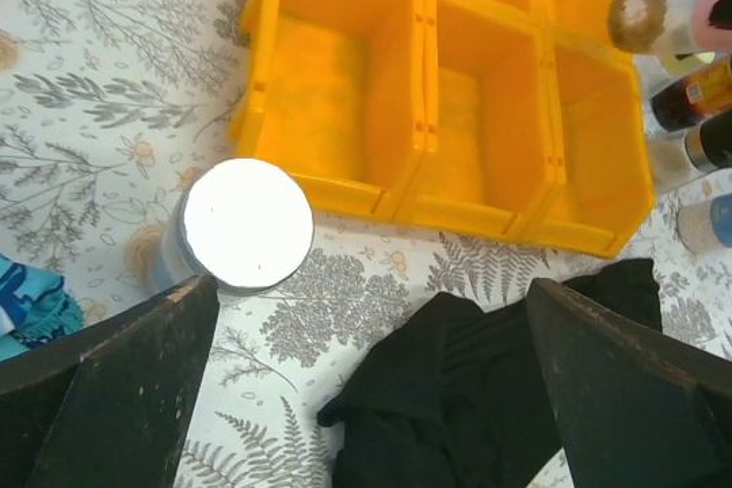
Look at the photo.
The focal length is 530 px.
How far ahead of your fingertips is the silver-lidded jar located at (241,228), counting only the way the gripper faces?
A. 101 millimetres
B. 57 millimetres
B

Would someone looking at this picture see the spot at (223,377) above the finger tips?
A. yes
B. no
B

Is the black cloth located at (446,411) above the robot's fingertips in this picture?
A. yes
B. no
B

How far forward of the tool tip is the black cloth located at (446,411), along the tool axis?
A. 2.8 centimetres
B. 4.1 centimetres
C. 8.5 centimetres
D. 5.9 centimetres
D

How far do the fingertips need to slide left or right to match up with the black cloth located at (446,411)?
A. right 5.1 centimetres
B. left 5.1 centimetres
A

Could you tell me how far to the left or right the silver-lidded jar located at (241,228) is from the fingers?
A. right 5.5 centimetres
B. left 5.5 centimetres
B

